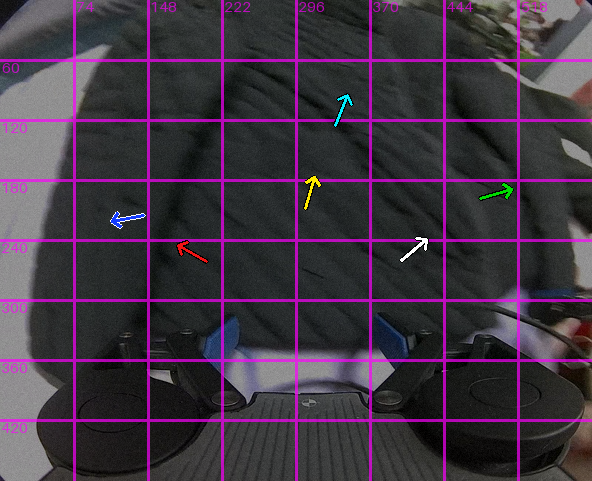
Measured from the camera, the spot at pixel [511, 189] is 29.4 cm away.
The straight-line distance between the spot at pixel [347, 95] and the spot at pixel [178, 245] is 24.7 cm.
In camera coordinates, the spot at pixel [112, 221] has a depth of 16.3 cm.
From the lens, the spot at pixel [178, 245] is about 17.6 cm away.
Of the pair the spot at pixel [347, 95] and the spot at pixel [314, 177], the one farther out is the spot at pixel [347, 95].
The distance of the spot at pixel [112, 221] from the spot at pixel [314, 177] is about 16.8 cm.
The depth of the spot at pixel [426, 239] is 23.8 cm.
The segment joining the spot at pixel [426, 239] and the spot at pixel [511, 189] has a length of 19.3 cm.
